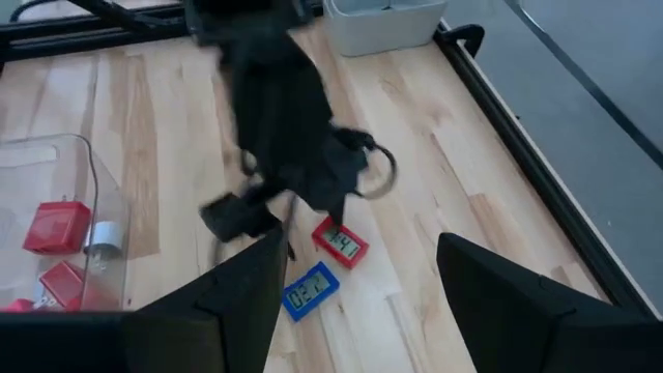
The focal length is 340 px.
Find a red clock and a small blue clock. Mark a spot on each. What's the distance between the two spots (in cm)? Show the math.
Red clock: pixel (339, 241), depth ≈ 39.8 cm
Small blue clock: pixel (305, 294), depth ≈ 36.4 cm
Offset in the image plane ≈ 6.4 cm
Depth offset = 39.8 - 36.4 = 3.4 cm
Total distance = √(offset in the image plane² + depth offset²) = √(6.4² + 3.4²) = 7.2 cm
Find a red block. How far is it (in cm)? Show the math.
Position in the image: (60, 222)
Edges: (49, 253), (69, 202)
Span in the image = √((69 - 49)² + (253 - 202)²) = 55 px
Real span ≈ 6.0 cm
Depth = focal length · real span / span in the image = 340 · 6.0 / 55 = 37.1 cm
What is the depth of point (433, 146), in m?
0.489
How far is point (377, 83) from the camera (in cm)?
55.2
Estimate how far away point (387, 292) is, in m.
0.380
